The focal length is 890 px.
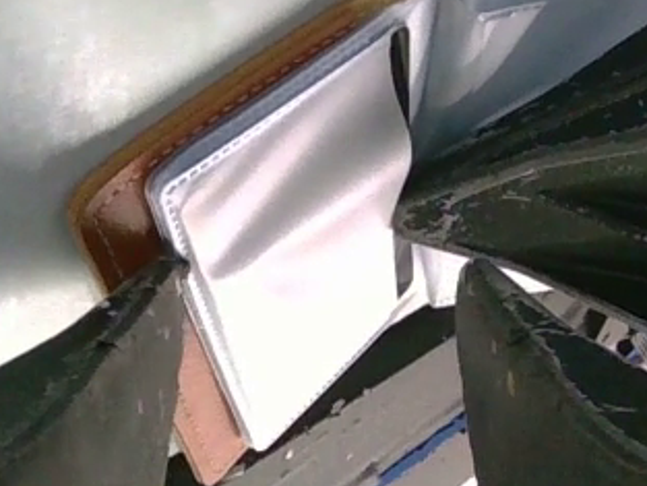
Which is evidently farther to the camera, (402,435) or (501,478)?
(402,435)

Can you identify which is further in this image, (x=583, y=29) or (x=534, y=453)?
(x=583, y=29)

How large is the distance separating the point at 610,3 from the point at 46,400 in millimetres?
152

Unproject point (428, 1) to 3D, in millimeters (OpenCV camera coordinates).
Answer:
(19, -44, 158)

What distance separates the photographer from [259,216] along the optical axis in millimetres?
158

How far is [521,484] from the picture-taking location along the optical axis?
0.331 ft

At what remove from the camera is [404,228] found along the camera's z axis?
19.0 centimetres

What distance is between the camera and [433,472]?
0.341 m

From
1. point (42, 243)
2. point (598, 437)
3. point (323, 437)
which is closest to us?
point (598, 437)

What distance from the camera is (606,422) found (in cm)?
8.2

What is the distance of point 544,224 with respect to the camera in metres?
0.177

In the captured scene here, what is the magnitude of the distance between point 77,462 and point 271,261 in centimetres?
8.0

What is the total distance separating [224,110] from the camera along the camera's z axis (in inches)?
5.52

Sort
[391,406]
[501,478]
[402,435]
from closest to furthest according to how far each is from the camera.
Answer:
[501,478] → [391,406] → [402,435]

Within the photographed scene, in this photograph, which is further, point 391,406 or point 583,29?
point 391,406

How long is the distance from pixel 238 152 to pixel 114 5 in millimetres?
37

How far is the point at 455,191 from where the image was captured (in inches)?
6.93

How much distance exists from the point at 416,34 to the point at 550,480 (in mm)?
95

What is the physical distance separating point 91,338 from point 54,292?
0.034 meters

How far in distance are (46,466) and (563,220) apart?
119mm

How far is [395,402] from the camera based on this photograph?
0.275 metres

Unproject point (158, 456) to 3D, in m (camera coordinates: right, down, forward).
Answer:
(-0.024, 0.031, 0.133)

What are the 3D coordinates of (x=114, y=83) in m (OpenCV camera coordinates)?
(-0.029, -0.022, 0.123)
